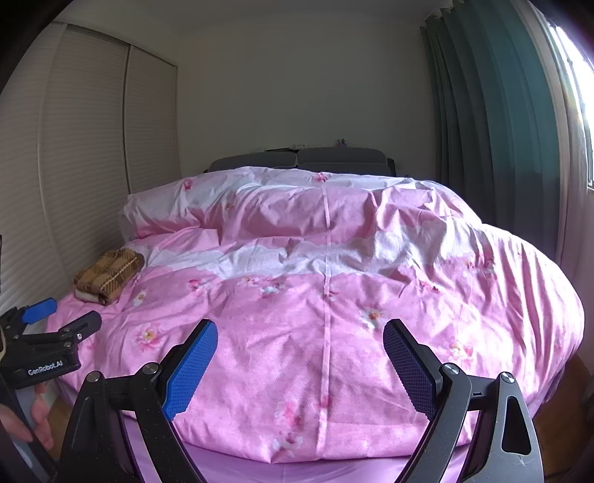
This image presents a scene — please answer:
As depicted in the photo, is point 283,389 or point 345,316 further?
point 345,316

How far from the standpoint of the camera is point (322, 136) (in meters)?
2.223

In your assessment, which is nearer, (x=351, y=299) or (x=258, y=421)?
(x=258, y=421)

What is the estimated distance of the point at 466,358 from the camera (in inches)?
11.58

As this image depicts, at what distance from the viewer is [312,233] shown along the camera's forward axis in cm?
67.7

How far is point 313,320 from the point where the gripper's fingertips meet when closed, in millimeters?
327

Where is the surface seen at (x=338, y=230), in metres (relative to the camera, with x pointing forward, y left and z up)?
(0.647, -0.110, 0.070)

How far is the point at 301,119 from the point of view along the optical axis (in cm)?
215.5

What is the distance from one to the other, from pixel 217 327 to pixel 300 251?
0.335m

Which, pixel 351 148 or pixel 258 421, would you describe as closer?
pixel 258 421

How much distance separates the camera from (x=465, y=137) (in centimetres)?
148.9

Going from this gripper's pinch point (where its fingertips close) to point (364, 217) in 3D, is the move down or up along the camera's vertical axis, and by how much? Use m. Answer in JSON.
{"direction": "up", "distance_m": 0.146}

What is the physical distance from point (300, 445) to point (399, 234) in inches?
21.81

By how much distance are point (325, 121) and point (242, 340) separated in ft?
7.879

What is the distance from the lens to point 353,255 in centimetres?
61.1

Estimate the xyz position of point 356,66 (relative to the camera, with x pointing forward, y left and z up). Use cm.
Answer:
(185.1, -62.1, 208.3)

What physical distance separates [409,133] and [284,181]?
2.123m

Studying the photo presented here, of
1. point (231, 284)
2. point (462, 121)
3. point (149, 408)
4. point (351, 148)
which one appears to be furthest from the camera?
point (351, 148)

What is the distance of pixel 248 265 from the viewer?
0.645 metres

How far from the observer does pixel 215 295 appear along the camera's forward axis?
1.752ft

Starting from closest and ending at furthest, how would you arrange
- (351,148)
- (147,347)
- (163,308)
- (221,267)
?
1. (147,347)
2. (163,308)
3. (221,267)
4. (351,148)

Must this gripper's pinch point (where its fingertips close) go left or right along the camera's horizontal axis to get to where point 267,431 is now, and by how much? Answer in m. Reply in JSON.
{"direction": "left", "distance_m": 0.048}

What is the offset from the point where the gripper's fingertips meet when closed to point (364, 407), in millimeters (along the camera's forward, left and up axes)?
(141, -93, -186)

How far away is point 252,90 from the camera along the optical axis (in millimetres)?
2013

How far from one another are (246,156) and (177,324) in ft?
6.801

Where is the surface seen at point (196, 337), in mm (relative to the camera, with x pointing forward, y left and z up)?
(93, 48, -38)

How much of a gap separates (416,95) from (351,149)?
1138mm
